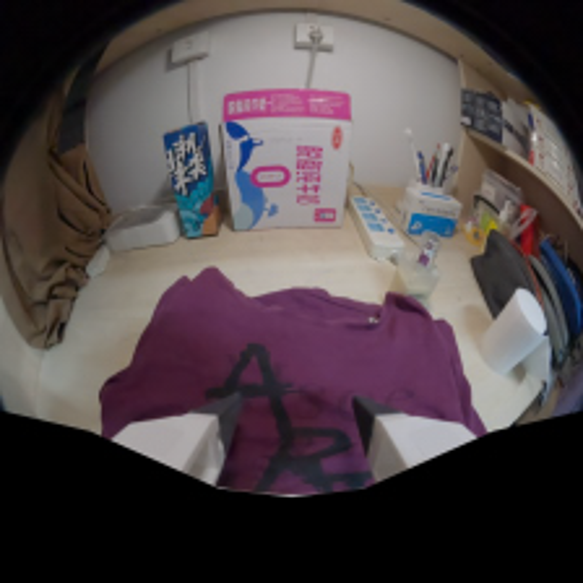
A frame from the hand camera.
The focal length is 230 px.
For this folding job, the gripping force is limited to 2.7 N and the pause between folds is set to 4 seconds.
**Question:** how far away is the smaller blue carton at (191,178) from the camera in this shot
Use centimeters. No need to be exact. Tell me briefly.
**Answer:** Approximately 34 centimeters.

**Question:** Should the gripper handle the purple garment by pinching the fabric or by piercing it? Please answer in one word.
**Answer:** Pinching

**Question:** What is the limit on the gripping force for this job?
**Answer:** 2.7 N

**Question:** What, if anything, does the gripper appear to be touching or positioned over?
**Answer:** The purple shirt

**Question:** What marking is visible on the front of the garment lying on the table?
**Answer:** The garment bears large black lettering in a brush-like style.

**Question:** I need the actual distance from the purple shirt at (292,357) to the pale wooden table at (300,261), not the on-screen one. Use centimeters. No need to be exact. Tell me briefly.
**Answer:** approx 19 centimeters

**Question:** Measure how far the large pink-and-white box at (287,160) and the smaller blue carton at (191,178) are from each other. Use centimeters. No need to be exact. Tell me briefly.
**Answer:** Around 17 centimeters.

